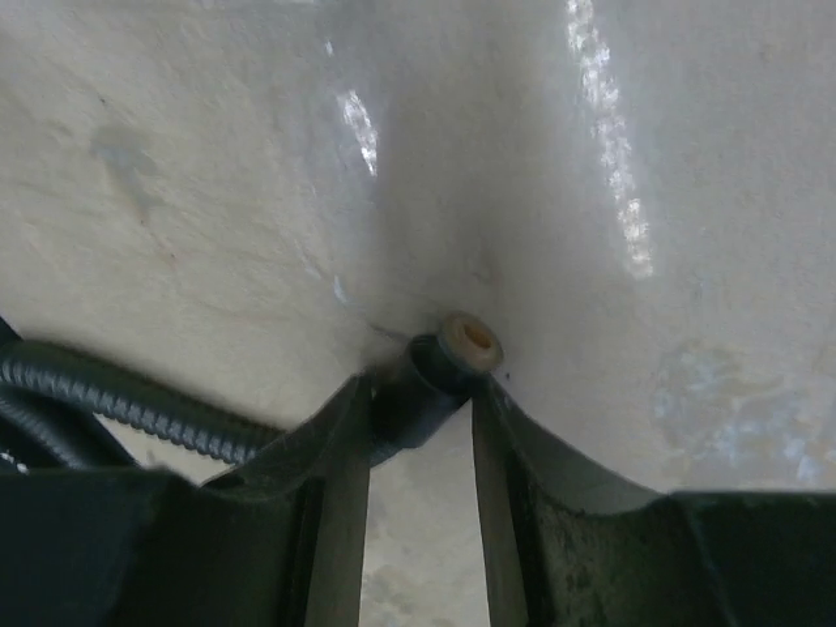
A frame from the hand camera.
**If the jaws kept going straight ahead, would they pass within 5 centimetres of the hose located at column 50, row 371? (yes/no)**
no

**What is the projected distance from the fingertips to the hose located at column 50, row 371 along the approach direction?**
About 0.6 centimetres, forward only.

